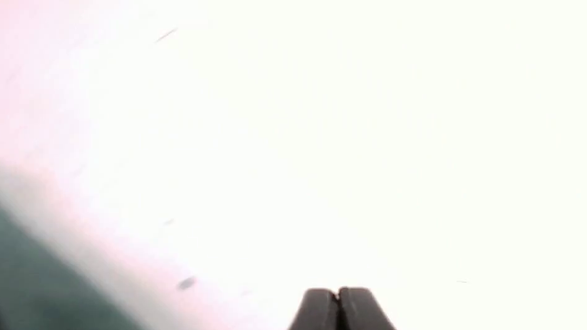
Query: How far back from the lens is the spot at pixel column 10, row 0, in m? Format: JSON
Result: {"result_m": 0.280}
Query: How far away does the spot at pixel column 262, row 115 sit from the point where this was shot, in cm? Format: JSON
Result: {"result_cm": 22.1}
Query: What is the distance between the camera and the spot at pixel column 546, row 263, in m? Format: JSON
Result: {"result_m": 0.172}
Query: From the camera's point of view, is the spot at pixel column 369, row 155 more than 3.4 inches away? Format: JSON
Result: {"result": true}
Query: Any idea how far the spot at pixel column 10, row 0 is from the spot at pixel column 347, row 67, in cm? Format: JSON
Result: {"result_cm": 16.9}
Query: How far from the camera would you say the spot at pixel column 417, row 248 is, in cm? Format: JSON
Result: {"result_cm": 18.0}
